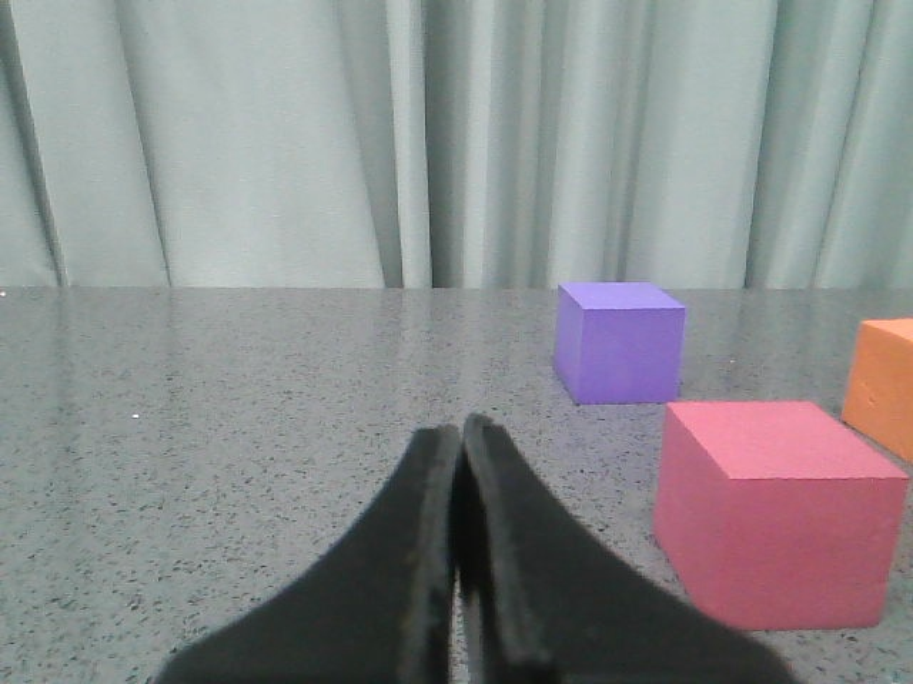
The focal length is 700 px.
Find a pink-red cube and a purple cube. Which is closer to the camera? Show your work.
Pink-red cube: at (778, 510), depth ≈ 22.7 cm
Purple cube: at (621, 341), depth ≈ 40.7 cm
Depths: 22.7 < 40.7
Closer: pink-red cube
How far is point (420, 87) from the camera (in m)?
0.612
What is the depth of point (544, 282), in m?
0.703
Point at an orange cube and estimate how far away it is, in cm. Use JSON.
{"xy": [885, 386], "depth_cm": 37.0}
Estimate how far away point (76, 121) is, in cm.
59.7
